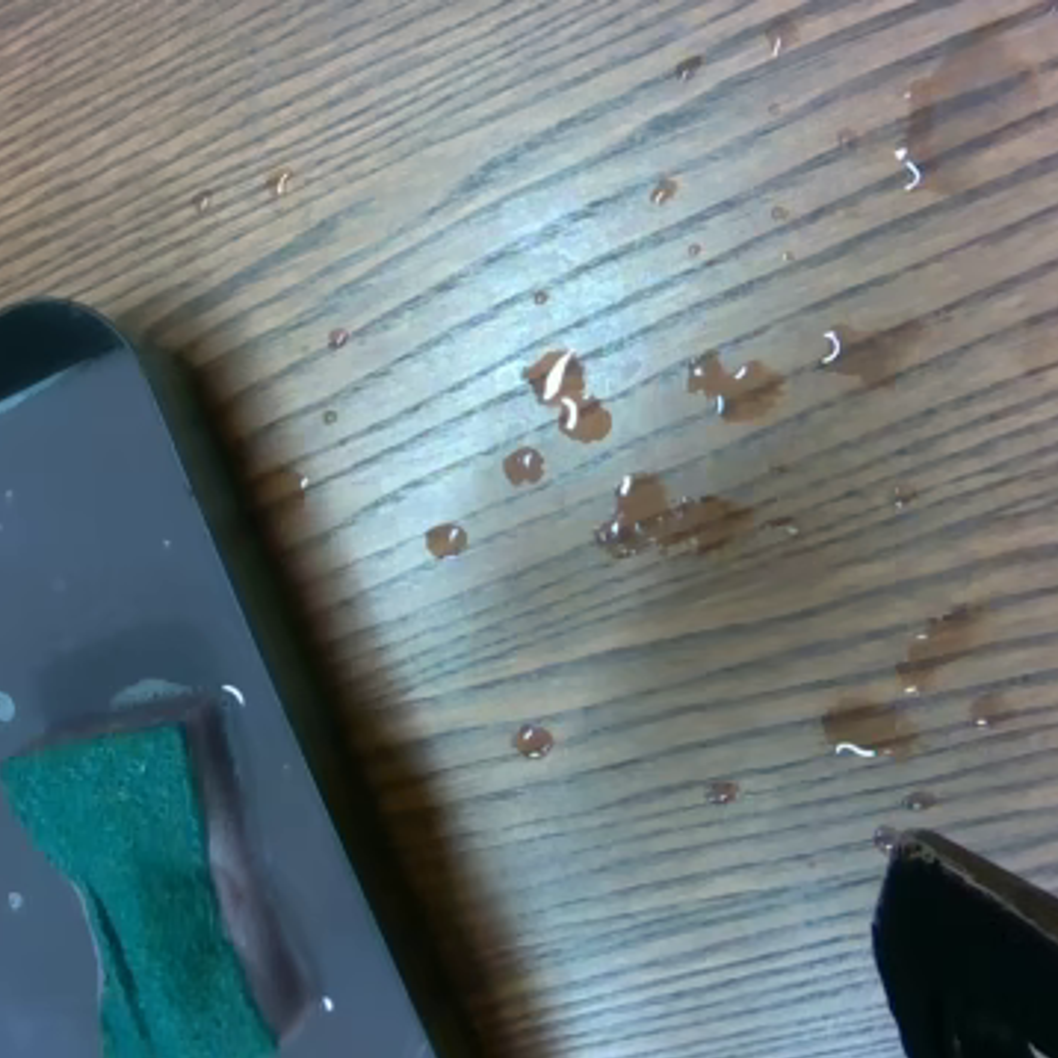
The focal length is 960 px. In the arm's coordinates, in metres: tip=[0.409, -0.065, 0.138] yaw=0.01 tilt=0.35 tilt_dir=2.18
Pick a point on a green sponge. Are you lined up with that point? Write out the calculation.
Green sponge: pixel (104, 784)
Where the gripper would land: (537, 590)
Error right in the picture ≈ -0.111 m
Error up in the picture ≈ -0.055 m
Picture right, in the arm's axes = (cos(yaw), sin(yaw)) = (cos(0.01), sin(0.01)) = (1.000, 0.010)
Picture up, in the arm's axes = (-sin(yaw), cos(yaw)) = (-0.010, 1.000)
Move = error right · picture right + error up · picture up = -0.111 · (1.000, 0.010) + (-0.055) · (-0.010, 1.000) = (-0.110, -0.056) m
Target = tip + move = (0.409, -0.065) + (-0.110, -0.056) = (0.299, -0.121) m
Length of the move = √((-0.110)² + (-0.056)²) = 0.123 m
Lined up (within 0.02 m)? 0.123 ≥ 0.02, so no
